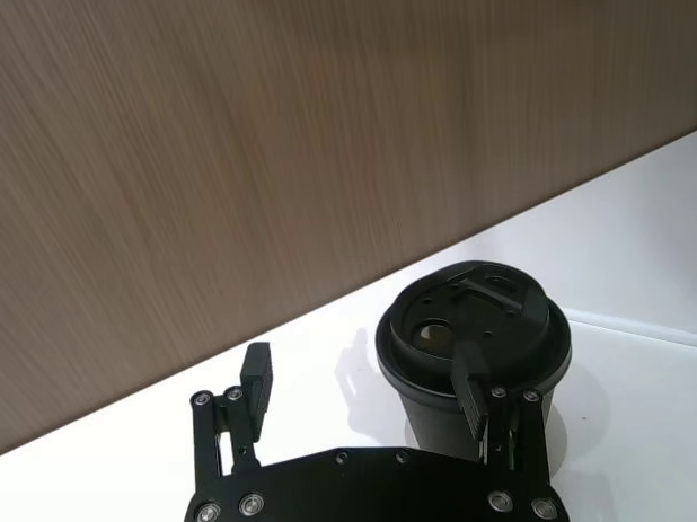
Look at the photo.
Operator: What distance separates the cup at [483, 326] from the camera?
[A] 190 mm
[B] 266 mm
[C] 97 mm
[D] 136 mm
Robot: A
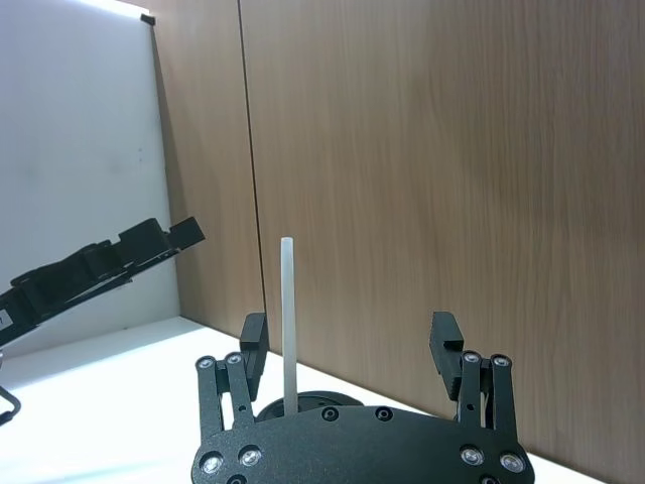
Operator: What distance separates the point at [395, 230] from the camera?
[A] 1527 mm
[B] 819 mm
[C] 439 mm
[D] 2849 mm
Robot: C
